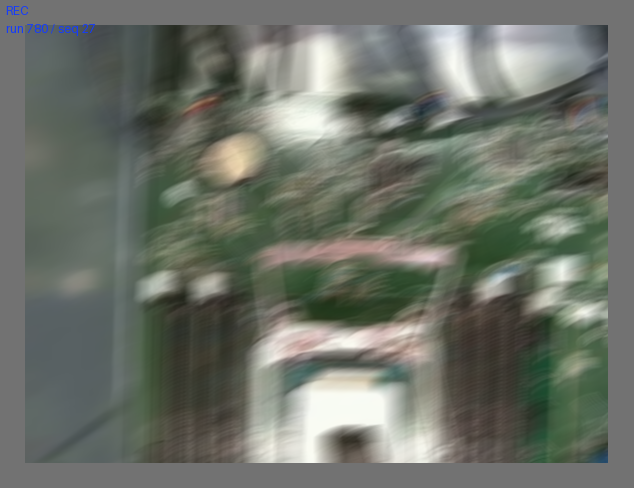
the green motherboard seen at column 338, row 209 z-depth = 200 millimeters.
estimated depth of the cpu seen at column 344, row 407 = 186 millimeters.
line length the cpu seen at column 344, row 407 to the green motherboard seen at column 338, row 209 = 84 millimeters.
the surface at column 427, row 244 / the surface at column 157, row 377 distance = 132 millimeters.
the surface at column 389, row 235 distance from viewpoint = 199 millimeters.
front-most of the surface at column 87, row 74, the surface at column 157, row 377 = The surface at column 87, row 74.
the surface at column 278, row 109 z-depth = 202 millimeters.
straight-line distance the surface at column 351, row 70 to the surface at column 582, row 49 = 111 millimeters.
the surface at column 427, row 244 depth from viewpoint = 199 millimeters.
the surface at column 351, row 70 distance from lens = 216 millimeters.
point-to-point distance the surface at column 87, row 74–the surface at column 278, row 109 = 76 millimeters.
